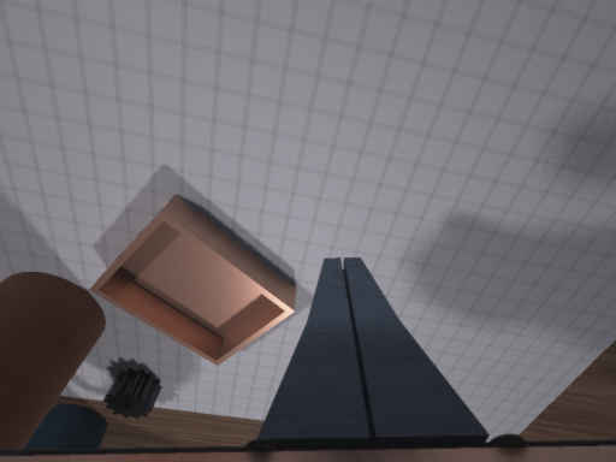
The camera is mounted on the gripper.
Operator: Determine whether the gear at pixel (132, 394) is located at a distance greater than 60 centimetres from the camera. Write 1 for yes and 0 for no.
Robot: 0
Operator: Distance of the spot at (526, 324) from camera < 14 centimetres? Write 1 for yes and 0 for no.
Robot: 0
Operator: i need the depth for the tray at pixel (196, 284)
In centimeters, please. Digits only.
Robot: 22.6
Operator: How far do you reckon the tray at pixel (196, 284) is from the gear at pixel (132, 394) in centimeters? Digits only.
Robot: 11.8
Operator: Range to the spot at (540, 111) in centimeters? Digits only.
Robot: 16.9
